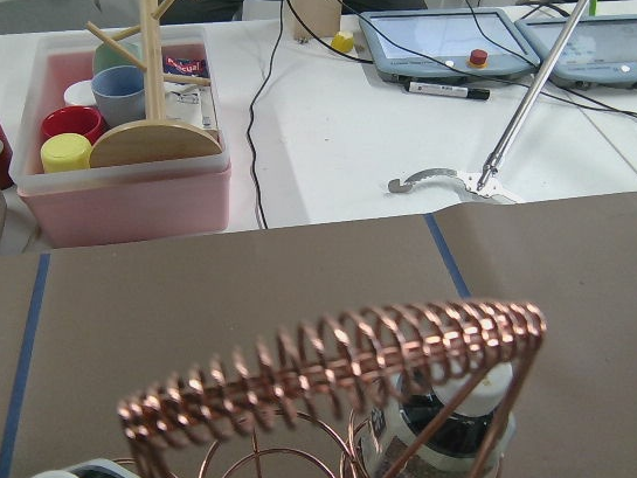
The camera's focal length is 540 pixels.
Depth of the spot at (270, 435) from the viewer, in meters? 0.423 m or so.
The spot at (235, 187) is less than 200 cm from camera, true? yes
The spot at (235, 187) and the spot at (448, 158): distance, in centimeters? roughly 32.6 cm
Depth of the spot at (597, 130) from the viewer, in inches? 35.7 in from the camera.
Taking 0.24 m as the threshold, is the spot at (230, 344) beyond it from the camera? yes
